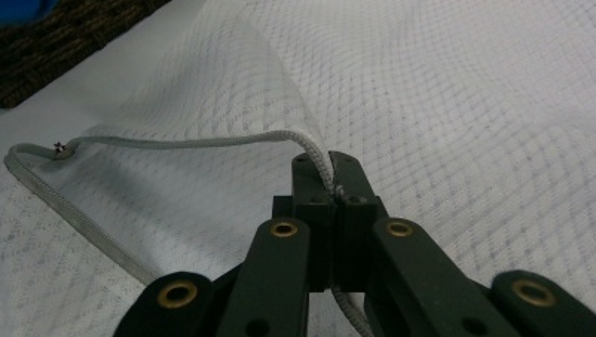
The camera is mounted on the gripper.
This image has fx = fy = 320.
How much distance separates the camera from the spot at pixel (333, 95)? 18.7cm
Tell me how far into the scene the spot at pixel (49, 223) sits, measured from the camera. 15.8cm
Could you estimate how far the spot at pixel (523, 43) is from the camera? 19.5cm
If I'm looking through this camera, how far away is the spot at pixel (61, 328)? 12.8cm
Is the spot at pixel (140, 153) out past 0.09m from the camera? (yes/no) yes
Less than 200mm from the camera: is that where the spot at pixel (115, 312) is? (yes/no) yes
